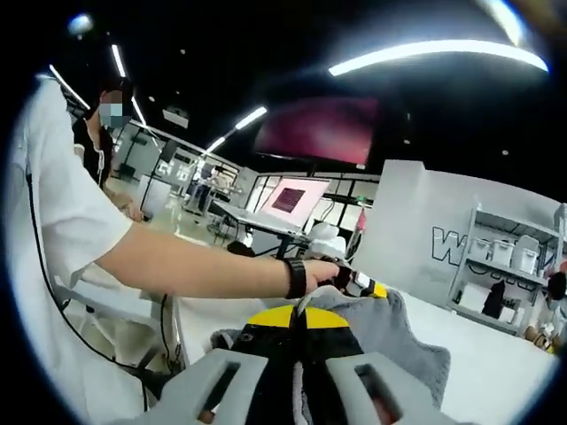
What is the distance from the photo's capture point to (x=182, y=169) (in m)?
5.332

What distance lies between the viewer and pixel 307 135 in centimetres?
74.9

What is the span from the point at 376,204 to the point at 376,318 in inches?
114.86

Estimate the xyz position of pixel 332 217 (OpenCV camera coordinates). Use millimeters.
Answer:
(868, -99, 4279)

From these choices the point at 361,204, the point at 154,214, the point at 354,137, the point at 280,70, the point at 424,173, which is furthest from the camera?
the point at 361,204

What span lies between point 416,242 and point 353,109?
2.467 metres

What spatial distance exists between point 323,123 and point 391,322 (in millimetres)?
759

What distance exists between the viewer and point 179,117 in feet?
12.337

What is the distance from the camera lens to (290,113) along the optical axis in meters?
0.848

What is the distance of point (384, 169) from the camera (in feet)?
9.592

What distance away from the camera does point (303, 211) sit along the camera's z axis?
724 mm

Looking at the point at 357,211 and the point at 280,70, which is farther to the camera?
the point at 357,211

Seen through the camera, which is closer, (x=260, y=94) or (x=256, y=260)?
(x=256, y=260)

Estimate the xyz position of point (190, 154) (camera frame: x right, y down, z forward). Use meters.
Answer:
(-3.595, -2.322, 5.437)

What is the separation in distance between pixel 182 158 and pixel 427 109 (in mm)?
6722

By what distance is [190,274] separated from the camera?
18.9 centimetres

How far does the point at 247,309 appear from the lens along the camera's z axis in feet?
0.918

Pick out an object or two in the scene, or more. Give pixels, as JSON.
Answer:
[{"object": "smooth white table", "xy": [483, 376]}]
